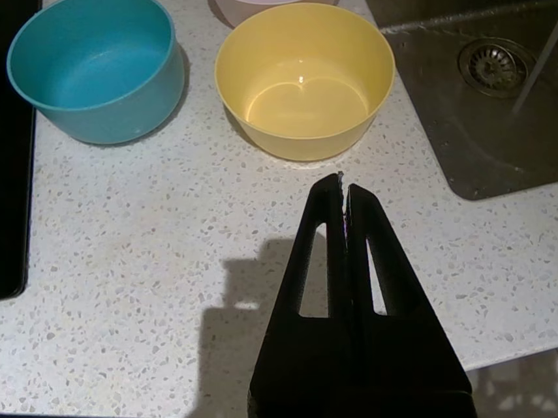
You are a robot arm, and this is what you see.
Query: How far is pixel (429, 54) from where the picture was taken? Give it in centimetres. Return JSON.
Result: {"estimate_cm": 60.9}
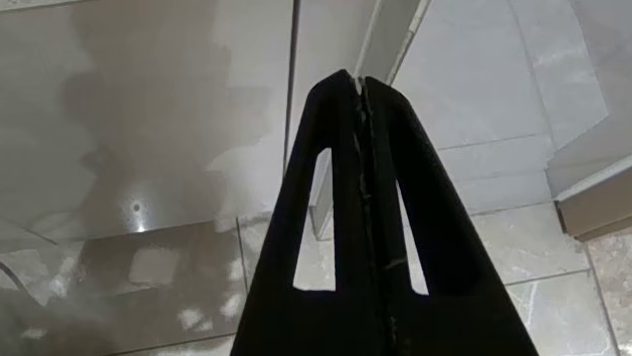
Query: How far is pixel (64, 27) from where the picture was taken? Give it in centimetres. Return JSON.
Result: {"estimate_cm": 35.6}
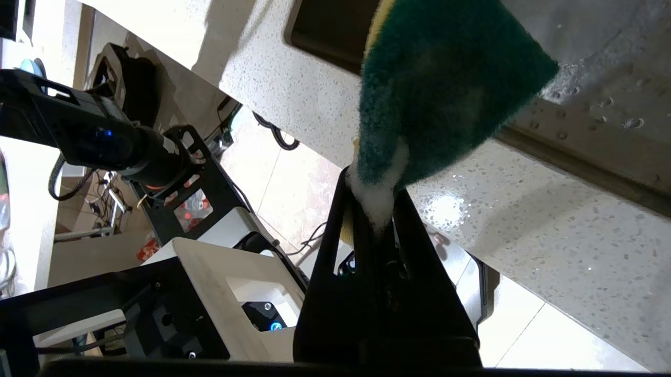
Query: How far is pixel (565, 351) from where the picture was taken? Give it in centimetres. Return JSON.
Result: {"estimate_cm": 101.8}
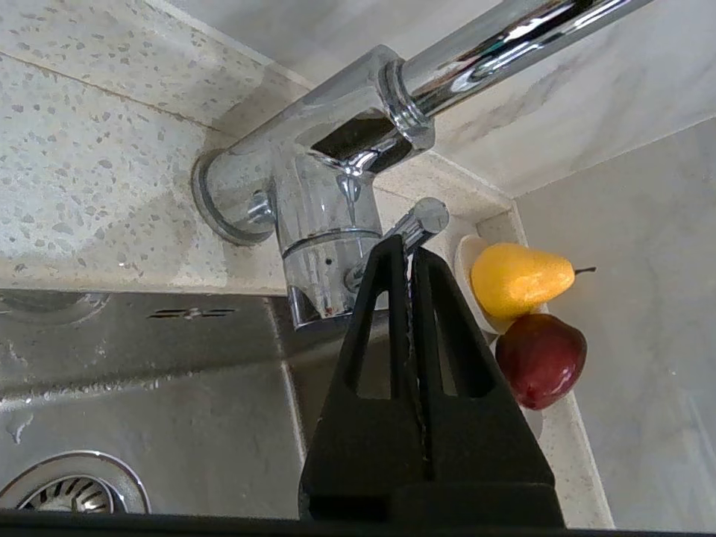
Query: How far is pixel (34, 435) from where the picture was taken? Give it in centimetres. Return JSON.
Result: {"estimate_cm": 35.1}
